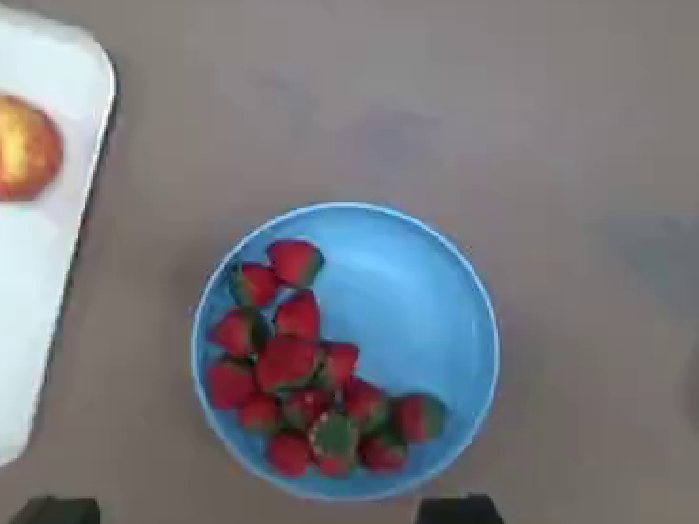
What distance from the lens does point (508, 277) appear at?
49.3cm

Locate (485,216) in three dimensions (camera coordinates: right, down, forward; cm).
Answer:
(8.9, -2.9, 48.8)

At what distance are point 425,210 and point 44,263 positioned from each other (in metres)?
0.259

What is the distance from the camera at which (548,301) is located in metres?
0.495

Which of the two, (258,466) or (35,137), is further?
(258,466)

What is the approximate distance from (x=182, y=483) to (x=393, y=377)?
0.169 m

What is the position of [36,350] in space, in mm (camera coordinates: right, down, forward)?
(-217, 62, 496)

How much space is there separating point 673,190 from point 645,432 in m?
0.165

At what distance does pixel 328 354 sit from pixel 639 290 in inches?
8.29

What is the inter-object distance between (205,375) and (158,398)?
0.050 meters

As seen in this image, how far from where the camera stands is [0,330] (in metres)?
0.494

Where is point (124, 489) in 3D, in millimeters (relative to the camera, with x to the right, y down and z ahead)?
(-162, 163, 512)

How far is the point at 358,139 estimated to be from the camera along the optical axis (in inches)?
18.92

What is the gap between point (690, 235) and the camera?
0.490 meters

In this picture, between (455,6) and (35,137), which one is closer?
(35,137)

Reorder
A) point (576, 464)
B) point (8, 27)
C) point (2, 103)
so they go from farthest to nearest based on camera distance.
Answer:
point (576, 464), point (8, 27), point (2, 103)

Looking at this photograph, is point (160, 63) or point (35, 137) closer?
point (35, 137)

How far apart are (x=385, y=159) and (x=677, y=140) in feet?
0.613

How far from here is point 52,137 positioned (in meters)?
0.461

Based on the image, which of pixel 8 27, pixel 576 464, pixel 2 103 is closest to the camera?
pixel 2 103

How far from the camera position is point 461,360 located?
1.603 ft

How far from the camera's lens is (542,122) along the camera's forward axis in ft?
1.574

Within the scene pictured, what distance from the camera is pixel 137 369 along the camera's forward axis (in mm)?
500
